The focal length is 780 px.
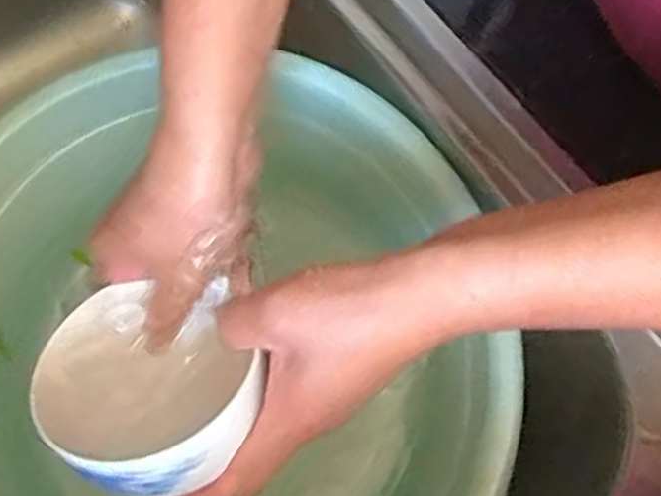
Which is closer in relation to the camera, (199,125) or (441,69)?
(199,125)

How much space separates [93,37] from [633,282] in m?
0.522

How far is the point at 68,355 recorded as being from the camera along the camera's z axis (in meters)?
0.366

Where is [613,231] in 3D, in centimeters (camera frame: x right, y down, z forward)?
(9.8, -0.6, 27.9)

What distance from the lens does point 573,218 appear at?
293 mm

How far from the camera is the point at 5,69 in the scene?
0.625 metres

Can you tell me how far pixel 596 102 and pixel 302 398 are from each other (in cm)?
32.0

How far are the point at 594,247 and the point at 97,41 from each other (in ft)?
1.664

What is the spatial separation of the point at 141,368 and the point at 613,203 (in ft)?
0.750

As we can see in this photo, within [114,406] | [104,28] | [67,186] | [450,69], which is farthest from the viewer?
[104,28]

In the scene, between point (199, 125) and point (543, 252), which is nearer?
point (543, 252)

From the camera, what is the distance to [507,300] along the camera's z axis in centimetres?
29.8

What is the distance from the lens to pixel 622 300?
284 mm

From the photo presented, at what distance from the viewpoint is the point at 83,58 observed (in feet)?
2.149

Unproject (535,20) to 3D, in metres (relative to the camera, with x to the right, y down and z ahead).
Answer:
(0.141, -0.157, 0.547)

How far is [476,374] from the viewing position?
43.6cm

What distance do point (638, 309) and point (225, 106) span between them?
17.7cm

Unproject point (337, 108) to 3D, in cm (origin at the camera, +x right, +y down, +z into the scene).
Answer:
(0.4, -8.5, 47.6)

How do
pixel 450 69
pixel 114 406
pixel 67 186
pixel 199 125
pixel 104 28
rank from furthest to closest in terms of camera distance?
pixel 104 28, pixel 67 186, pixel 450 69, pixel 114 406, pixel 199 125

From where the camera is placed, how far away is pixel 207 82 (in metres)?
0.316

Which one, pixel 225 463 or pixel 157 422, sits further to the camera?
pixel 157 422

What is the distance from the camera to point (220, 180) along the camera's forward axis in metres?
0.335

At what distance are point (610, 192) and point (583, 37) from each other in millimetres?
270
